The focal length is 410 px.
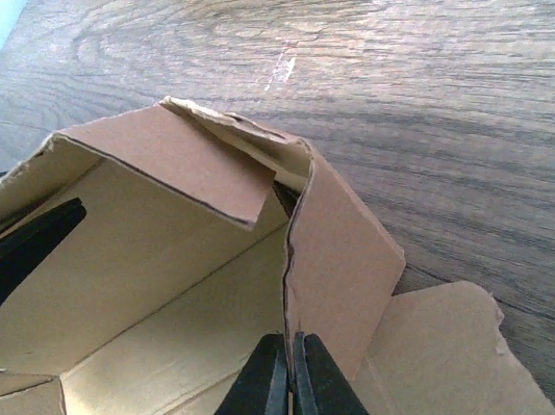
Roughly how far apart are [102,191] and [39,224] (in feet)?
0.067

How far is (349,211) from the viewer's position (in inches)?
4.39

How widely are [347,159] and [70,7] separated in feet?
1.381

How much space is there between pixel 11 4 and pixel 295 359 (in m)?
0.702

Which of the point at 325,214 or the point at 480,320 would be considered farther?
the point at 480,320

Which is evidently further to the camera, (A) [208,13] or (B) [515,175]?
(A) [208,13]

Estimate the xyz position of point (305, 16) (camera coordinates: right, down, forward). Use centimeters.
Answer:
(1.6, -11.0, 23.3)

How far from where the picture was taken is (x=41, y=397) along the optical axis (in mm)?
214

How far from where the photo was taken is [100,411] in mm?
207

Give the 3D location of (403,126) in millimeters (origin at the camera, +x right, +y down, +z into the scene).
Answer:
(55, -35, 175)

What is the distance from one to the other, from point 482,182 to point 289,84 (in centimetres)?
11.6

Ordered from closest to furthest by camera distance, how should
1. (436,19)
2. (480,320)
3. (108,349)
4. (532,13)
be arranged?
(480,320) → (532,13) → (436,19) → (108,349)

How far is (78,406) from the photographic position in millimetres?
212

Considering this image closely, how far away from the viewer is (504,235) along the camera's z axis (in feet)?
0.457

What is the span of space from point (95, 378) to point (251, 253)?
112mm

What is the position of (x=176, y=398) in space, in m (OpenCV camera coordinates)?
(-0.049, 0.093, 0.195)

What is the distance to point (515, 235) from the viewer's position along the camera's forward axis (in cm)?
13.8

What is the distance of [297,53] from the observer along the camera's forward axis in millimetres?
227

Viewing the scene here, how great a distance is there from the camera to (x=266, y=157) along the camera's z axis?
0.109 m

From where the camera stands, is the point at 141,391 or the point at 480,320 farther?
the point at 141,391

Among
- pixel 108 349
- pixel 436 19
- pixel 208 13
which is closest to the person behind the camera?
pixel 436 19

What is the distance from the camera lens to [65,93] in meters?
0.382

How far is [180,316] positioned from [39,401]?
3.61 inches
